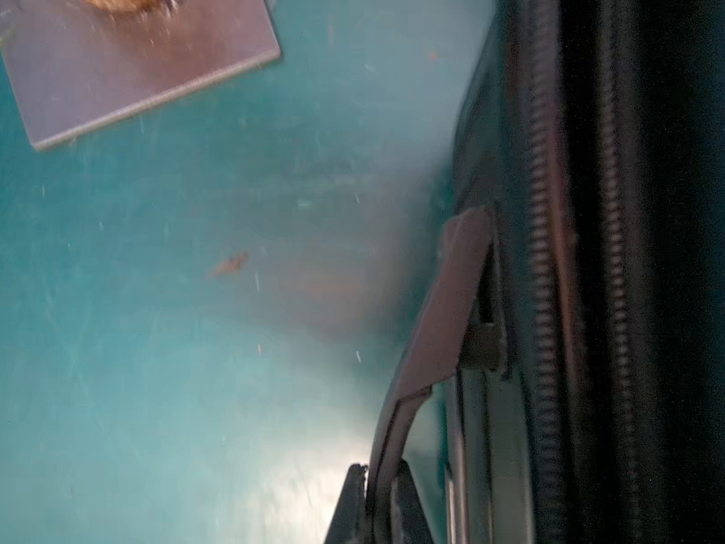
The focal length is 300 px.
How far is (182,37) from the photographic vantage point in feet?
0.572

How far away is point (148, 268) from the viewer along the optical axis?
0.563ft

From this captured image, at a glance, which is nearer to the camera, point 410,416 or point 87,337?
point 410,416

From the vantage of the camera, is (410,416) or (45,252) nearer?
(410,416)

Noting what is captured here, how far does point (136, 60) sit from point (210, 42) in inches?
1.67

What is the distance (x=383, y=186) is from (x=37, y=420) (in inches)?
8.72

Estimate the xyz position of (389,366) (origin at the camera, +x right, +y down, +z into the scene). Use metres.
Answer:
(0.015, 0.048, 0.161)

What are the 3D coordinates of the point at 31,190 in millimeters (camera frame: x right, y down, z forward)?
(-182, -42, 177)

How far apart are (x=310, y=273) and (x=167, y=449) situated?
117 millimetres

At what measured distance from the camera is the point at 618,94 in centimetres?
6.5

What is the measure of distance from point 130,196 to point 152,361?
85mm

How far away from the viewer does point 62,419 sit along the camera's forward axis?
17.1 cm

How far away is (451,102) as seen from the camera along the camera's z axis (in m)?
0.165

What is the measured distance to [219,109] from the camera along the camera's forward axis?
0.172m

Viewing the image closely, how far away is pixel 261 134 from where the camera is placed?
0.170 m

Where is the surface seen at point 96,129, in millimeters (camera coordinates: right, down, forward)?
(-146, -73, 176)

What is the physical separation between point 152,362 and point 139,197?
0.085 meters

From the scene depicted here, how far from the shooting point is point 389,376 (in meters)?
0.161

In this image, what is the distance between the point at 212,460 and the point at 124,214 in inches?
5.28

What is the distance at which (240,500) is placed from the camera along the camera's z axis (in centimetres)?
16.4

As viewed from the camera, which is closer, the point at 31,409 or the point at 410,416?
the point at 410,416
